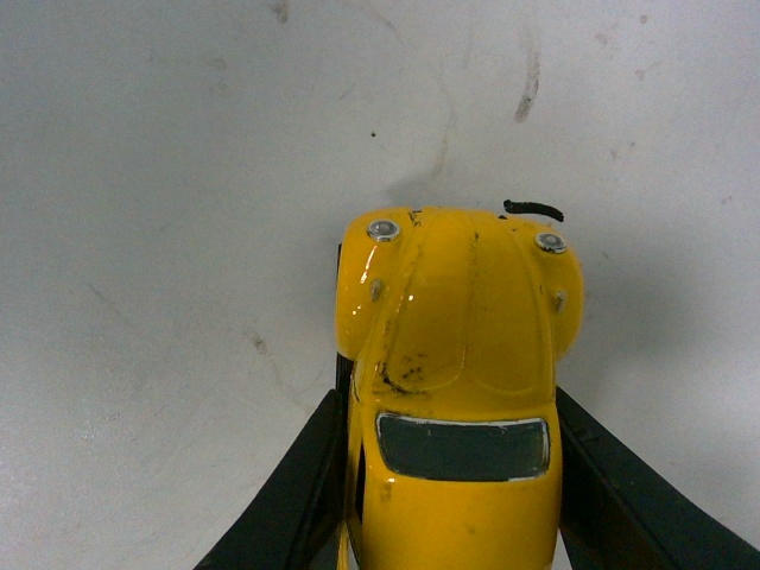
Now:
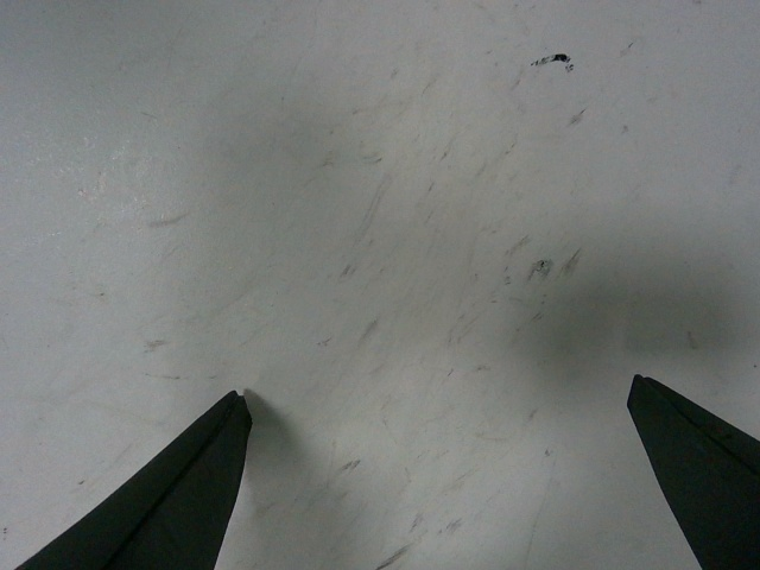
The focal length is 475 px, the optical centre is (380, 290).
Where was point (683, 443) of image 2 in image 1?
on the gripper
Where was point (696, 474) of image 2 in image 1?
on the gripper
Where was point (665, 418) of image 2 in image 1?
on the gripper
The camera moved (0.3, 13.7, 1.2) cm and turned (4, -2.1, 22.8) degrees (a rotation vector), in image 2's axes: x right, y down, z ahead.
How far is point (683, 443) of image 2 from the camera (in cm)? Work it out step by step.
In image 1: it moves with the camera, so can't triangulate
Depth by eye ≈ 8.4 cm
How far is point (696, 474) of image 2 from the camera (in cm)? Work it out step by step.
In image 1: it moves with the camera, so can't triangulate
Depth by eye ≈ 8.1 cm
